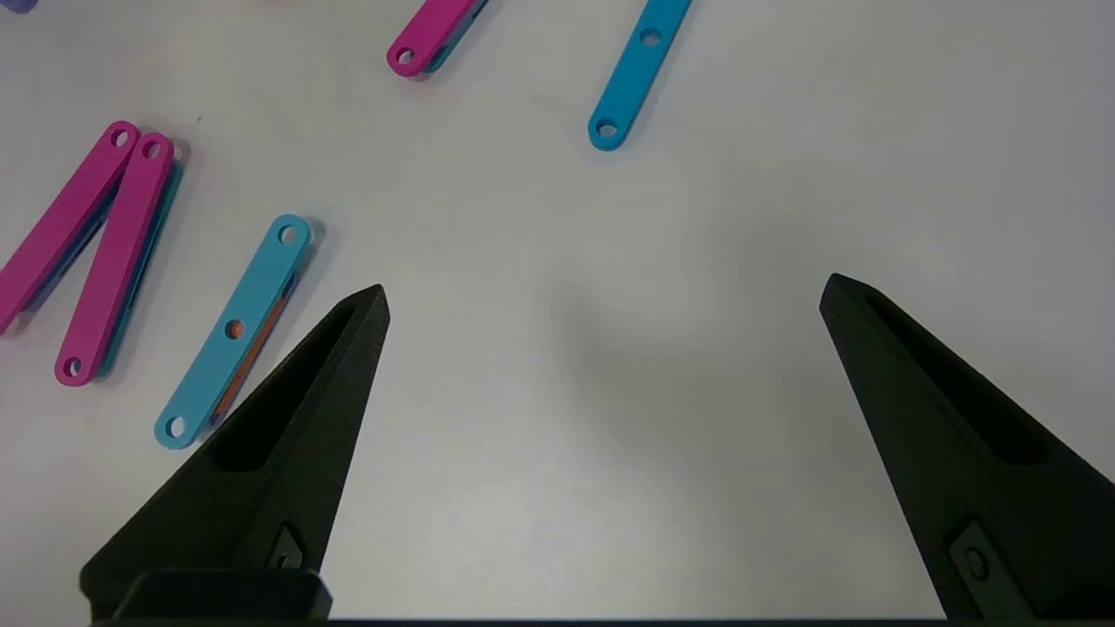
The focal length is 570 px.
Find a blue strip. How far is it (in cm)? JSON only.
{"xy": [610, 131], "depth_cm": 26.3}
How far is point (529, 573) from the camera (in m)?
0.233
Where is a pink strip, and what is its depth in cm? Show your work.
Location: (149, 166)
Edge pixels: (71, 385), (160, 135)
Span in pixels = √((160 − 71)² + (385 − 135)²) = 265 px
Actual span ≈ 12.8 cm
Depth = focal length × actual span ÷ span in pixels = 570 × 12.8 ÷ 265 = 27.5 cm
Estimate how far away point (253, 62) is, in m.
0.297
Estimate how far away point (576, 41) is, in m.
0.276
